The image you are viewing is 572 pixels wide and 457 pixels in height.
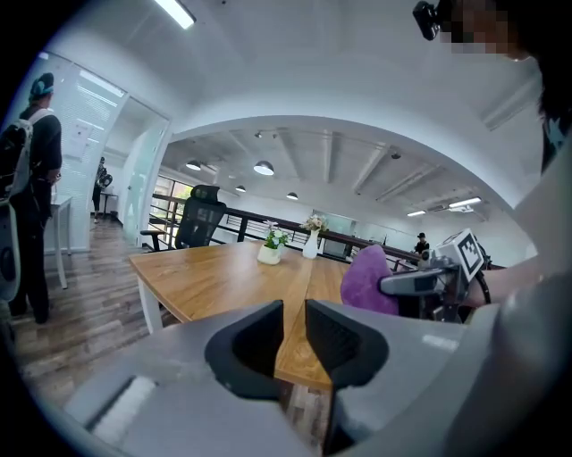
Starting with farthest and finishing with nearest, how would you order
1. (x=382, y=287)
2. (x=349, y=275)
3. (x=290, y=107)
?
(x=290, y=107)
(x=349, y=275)
(x=382, y=287)

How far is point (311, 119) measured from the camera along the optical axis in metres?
1.210

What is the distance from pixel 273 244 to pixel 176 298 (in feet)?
1.400

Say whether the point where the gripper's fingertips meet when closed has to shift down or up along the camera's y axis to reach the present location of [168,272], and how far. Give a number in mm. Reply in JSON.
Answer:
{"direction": "down", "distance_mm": 67}

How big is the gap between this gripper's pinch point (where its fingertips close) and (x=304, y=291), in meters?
0.370

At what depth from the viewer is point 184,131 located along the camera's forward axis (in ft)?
5.581

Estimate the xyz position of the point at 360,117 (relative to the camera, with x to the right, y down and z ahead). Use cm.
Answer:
(74.6, -119.0, 105.5)

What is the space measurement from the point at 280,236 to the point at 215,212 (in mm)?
874

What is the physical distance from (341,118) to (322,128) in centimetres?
26.3

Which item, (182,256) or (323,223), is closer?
(182,256)

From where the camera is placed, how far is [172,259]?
381 mm

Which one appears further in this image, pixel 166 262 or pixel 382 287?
pixel 166 262

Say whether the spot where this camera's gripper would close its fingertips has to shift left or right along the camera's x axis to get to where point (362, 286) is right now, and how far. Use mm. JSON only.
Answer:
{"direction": "right", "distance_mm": 99}

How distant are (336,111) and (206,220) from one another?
5.735ft

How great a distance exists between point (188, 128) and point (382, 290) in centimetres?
304.3

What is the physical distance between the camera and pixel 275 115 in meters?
1.270

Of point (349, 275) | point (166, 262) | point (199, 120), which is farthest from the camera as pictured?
point (199, 120)

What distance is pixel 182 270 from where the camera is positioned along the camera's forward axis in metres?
0.347

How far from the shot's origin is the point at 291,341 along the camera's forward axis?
216mm

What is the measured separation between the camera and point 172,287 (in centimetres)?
25.5

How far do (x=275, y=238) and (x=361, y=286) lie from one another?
44.7 cm

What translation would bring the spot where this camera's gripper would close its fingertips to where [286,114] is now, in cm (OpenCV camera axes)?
(-3.7, -137.2, 113.0)

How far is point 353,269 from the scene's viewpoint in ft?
0.647

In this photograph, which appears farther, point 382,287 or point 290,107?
point 290,107

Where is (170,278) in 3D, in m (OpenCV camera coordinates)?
(-0.322, 0.128, 0.284)

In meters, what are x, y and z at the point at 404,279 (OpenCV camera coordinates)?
(0.156, 0.066, 0.143)

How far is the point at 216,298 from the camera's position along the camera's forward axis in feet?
0.931
